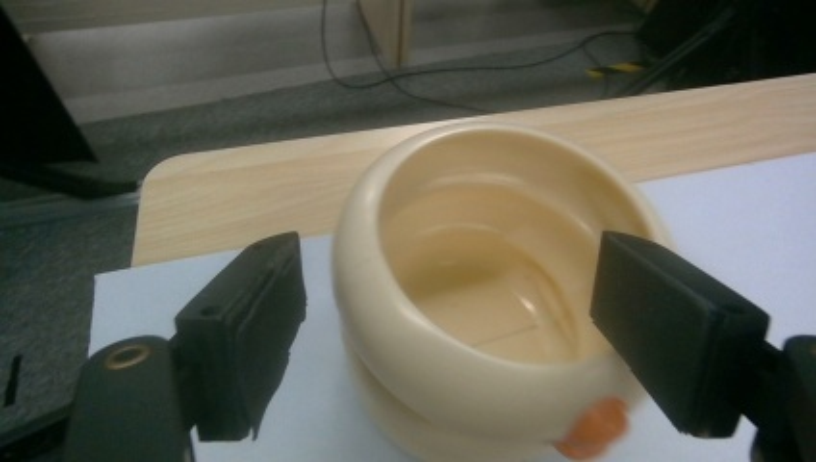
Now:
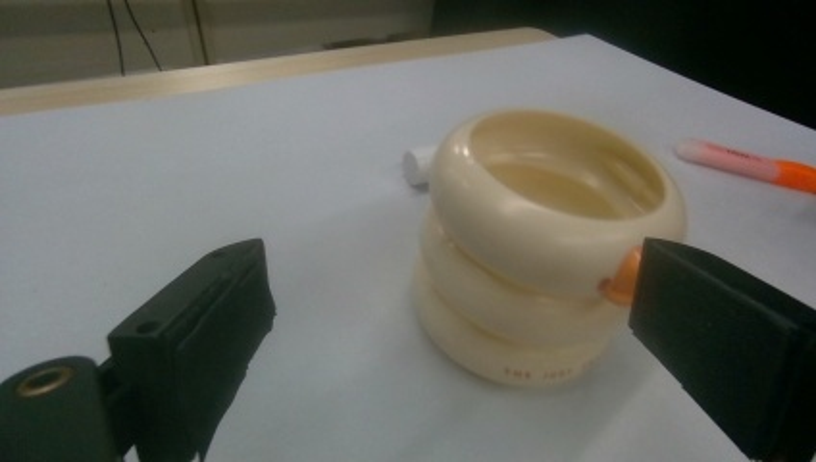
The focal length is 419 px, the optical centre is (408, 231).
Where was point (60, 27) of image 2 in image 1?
out of view
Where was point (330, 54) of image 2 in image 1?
[666, 104]
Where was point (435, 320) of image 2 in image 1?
out of view
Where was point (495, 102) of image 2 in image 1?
out of view
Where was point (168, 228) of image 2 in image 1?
out of view
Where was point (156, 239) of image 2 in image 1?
out of view
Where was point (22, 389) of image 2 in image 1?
on the gripper
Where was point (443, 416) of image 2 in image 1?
out of view
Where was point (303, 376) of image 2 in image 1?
out of view
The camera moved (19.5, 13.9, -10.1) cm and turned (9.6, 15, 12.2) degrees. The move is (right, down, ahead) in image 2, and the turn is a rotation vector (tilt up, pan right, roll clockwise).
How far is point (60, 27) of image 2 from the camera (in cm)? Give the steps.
Match in image 1: out of view, so can't triangulate
Depth by eye ≈ 109.3 cm
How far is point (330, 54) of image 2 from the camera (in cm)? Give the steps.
Match in image 1: (666, 104)
Lens distortion: small
Corrected for the turn = (666, 104) rotated by (-9.6, -15, -12.2) degrees = (507, 153)
Shift in x = 507 - 330 = 177 px
Pixels from centre = 507 - 408 = 99 px
Depth = (focal length · move right - pixels from centre · move ahead) / shift = (419 · 19.5 - 99 · (-10.1)) / 177 = (8170.5 - (-999.9)) / 177 = 9170.4 / 177 = 51.8 cm
